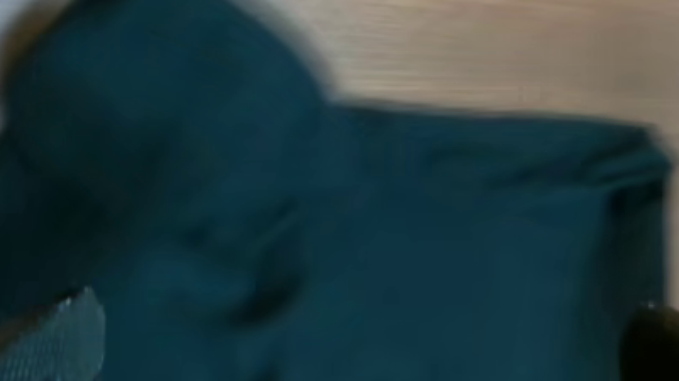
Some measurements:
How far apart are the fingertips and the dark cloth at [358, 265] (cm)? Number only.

24.8

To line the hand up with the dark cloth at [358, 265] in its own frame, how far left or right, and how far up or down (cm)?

left by 0.5 and down by 15.4

